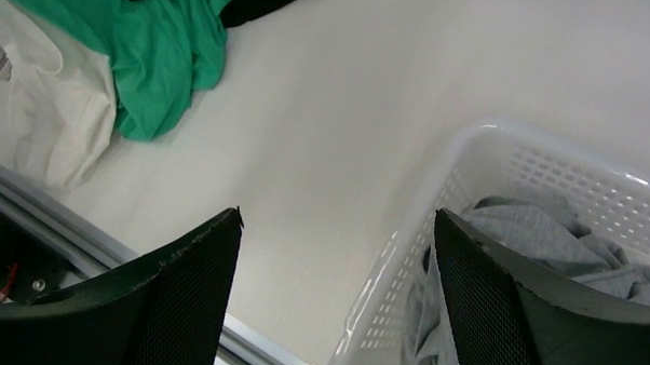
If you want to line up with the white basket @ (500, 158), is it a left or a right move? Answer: Right.
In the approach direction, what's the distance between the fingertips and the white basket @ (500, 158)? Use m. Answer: About 0.14 m.
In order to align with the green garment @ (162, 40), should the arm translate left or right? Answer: Left.
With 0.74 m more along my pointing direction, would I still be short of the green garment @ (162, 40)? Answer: No.
